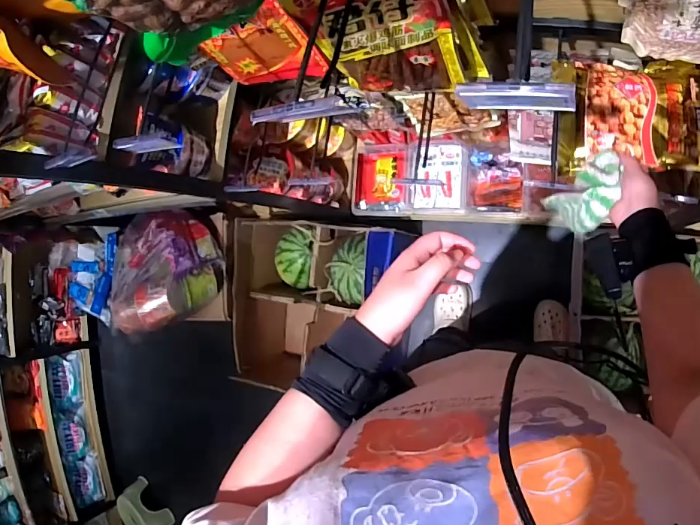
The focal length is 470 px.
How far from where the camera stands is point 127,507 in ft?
5.80

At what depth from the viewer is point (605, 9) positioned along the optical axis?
22.99 inches

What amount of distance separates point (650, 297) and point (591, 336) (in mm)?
932

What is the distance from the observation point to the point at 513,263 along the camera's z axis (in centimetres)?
131.6

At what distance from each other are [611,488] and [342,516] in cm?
14.2

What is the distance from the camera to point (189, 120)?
859 millimetres

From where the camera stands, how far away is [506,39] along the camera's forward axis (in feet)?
3.01

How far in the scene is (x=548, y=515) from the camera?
7.16 inches

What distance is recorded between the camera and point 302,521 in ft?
0.74

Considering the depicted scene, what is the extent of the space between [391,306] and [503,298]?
1015 millimetres

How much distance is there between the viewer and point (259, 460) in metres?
0.38

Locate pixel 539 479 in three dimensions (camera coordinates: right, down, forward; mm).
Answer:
(91, 110, 201)

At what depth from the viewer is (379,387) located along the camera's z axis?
16.77 inches

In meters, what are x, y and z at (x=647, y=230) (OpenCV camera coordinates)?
(0.312, -0.044, 0.421)

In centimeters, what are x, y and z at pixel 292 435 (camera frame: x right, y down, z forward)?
(-5.6, 14.4, 38.2)
